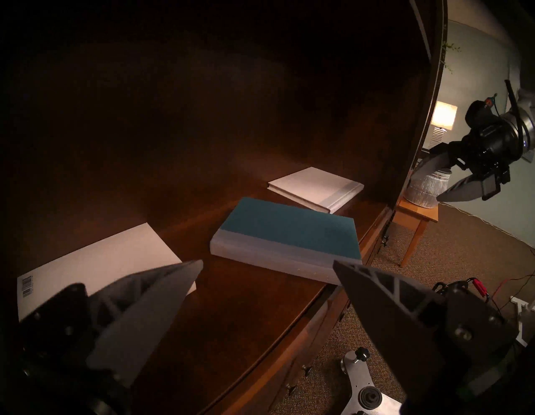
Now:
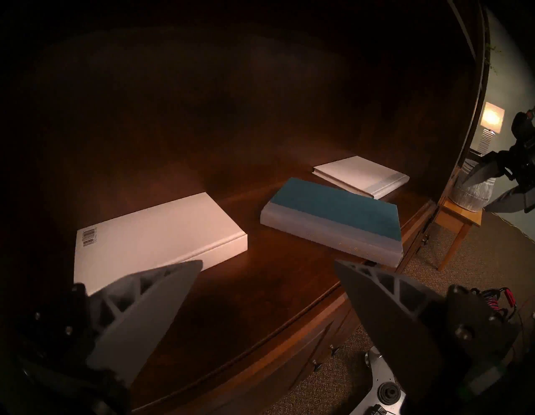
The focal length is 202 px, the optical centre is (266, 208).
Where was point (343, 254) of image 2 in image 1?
[303, 279]
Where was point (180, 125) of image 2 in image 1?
[109, 151]
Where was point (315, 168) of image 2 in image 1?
[270, 183]
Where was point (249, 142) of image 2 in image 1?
[193, 163]
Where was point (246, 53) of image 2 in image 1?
[182, 66]
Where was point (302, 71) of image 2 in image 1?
[248, 84]
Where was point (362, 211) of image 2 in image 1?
[318, 229]
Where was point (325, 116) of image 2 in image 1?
[275, 130]
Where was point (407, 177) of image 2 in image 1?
[362, 186]
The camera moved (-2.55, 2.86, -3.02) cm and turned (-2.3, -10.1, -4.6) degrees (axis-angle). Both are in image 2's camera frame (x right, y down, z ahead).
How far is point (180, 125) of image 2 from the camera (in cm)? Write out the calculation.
Match in image 1: (109, 151)
Lens distortion: too large to triangulate
Depth ≈ 31.8 cm
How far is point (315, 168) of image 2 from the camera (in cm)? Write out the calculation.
Match in image 1: (270, 183)
Lens distortion: small
With the camera's turn undone = (270, 183) rotated by (2.3, 10.1, 4.6) degrees = (309, 176)
Disparity in y = 176 − 168 = 8 px, too small to triangulate
Depth ≈ 57.9 cm
